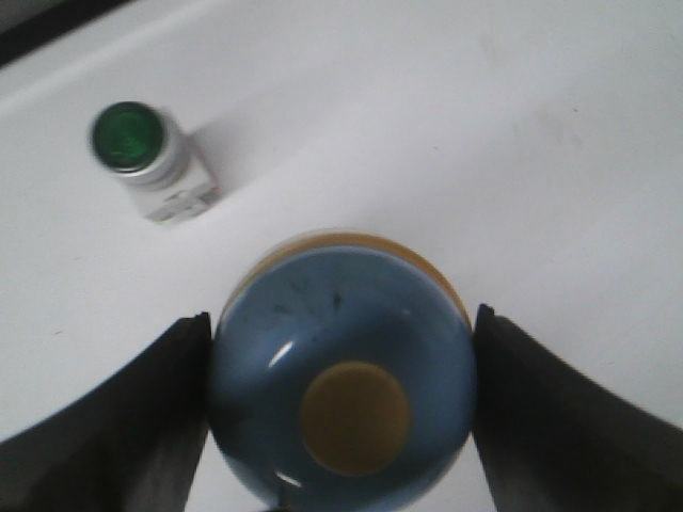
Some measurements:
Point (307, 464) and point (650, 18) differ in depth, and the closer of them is point (307, 464).
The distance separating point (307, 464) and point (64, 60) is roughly 24.8 cm.
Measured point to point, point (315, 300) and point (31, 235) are 20.5 cm apart.
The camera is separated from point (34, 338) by 23.7 cm.
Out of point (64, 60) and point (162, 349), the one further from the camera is point (64, 60).
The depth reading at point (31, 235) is 24.5 cm.
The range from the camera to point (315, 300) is 9.4 cm.
